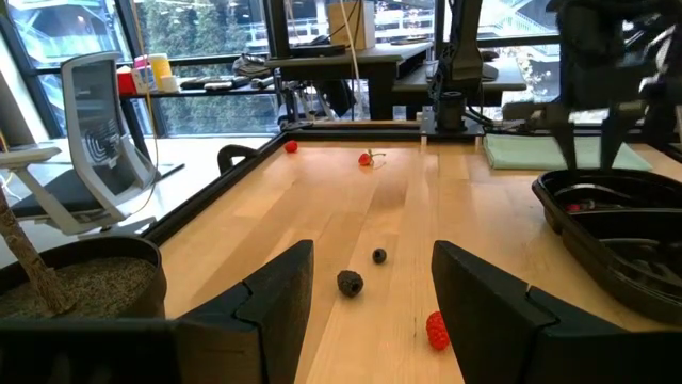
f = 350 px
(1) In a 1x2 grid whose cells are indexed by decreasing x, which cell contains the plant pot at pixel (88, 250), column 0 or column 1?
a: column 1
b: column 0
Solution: a
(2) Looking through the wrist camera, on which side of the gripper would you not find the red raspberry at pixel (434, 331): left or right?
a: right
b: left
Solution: b
